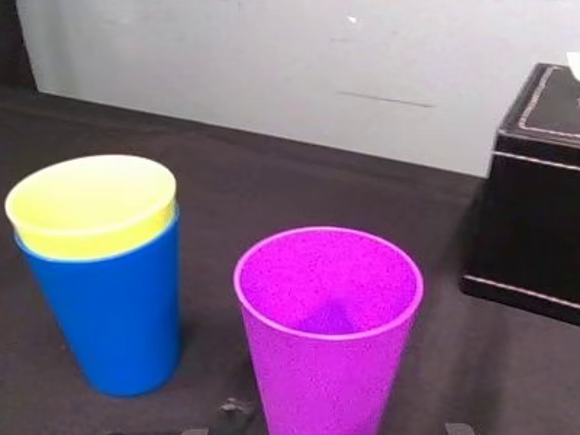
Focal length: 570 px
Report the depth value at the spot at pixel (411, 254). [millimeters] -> 352 mm
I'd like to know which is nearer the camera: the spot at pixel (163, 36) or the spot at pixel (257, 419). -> The spot at pixel (257, 419)
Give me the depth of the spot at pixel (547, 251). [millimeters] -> 284 mm
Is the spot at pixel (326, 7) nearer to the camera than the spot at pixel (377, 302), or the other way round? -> The spot at pixel (377, 302)
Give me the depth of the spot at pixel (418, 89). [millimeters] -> 698 mm
